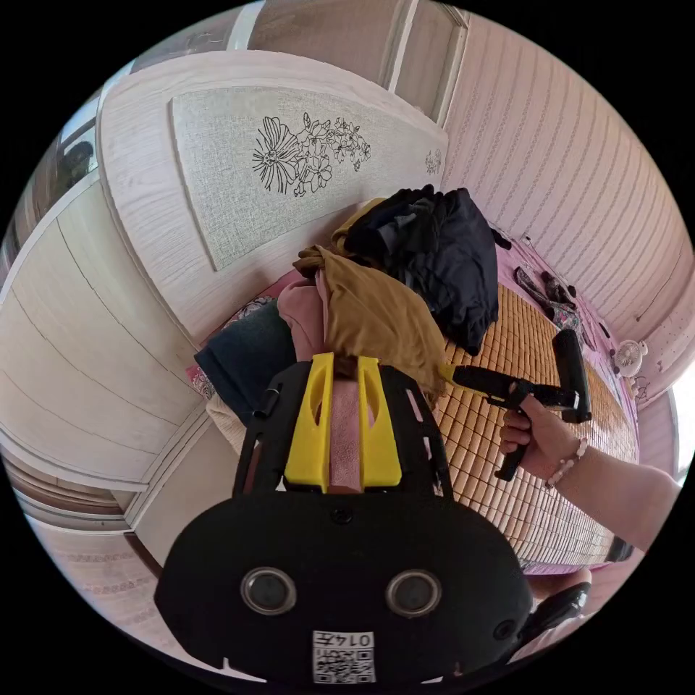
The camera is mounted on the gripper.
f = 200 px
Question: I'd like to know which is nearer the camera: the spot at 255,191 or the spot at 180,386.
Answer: the spot at 255,191

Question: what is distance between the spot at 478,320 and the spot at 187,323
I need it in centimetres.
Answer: 73 cm

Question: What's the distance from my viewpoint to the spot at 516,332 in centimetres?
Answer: 57 cm

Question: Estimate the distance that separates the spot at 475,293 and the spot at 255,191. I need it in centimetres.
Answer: 59 cm

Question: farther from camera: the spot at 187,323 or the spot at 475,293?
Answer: the spot at 475,293

